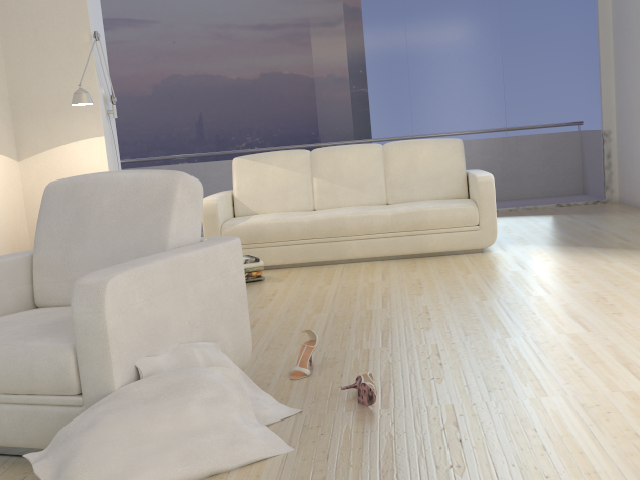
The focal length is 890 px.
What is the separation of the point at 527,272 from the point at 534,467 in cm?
324

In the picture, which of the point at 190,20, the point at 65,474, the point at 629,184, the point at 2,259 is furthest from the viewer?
the point at 190,20

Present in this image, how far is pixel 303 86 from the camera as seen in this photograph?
16.0 meters

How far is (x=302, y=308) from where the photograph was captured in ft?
16.4

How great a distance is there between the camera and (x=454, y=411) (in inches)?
113

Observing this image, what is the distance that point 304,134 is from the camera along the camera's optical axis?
1603 cm

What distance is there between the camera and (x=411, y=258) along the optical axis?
6569 millimetres

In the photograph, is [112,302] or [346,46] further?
[346,46]

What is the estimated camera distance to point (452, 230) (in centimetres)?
651

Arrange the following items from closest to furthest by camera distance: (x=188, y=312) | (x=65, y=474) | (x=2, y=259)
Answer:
1. (x=65, y=474)
2. (x=188, y=312)
3. (x=2, y=259)

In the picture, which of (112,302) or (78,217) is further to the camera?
(78,217)

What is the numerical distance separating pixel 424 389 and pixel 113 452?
1.19 metres

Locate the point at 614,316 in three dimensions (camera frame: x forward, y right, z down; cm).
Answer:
(405, 136, 35)

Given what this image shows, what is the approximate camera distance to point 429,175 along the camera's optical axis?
7.04 m

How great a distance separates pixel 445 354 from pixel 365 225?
9.71 feet

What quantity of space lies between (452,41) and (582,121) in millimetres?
1617

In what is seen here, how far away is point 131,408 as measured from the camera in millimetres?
2550

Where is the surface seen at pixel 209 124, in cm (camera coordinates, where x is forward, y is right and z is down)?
(1491, -181, -189)

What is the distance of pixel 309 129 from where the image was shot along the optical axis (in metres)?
16.1

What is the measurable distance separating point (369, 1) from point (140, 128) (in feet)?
19.2

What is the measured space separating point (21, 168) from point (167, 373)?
5029mm

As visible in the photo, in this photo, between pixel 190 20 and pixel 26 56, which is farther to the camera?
pixel 190 20

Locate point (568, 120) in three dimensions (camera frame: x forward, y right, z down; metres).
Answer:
(9.45, 2.65, -1.27)
